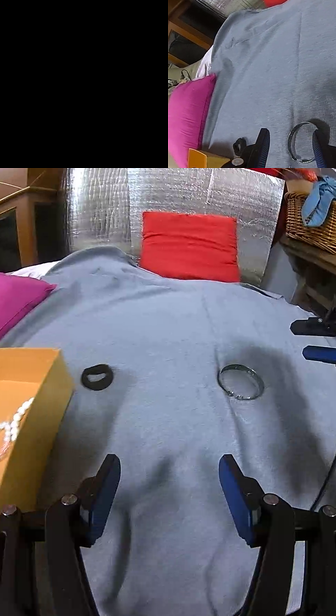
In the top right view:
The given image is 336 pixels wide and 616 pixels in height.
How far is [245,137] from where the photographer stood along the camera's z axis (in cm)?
33.6

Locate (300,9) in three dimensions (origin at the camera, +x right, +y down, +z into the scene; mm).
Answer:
(128, -218, 393)

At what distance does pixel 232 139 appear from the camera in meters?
0.382

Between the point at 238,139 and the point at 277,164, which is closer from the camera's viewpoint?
the point at 277,164

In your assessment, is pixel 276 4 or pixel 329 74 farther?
pixel 276 4

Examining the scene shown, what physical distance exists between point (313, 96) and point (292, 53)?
0.131m

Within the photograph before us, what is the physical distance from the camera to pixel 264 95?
1.114ft

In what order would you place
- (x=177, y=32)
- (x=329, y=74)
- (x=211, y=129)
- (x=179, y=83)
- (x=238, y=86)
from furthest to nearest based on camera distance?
(x=179, y=83) > (x=177, y=32) > (x=211, y=129) > (x=238, y=86) > (x=329, y=74)

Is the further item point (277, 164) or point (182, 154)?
point (182, 154)

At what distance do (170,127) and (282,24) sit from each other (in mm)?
598

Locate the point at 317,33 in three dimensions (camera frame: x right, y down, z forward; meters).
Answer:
(0.130, -0.107, 0.282)

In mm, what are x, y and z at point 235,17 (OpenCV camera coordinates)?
(-82, -288, 633)

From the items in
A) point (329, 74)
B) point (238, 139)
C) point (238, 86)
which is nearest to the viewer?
point (329, 74)

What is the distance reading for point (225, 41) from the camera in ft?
2.092

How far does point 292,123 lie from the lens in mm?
237

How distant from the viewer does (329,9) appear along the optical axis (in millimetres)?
285

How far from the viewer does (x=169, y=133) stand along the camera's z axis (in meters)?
0.597

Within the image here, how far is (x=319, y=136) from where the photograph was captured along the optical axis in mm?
100

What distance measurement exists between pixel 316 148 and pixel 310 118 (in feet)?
0.412

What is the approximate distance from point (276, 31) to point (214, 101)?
0.319 meters

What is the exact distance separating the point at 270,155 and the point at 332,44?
22.5 centimetres

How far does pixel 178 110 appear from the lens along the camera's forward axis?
57.9cm

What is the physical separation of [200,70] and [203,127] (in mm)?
384
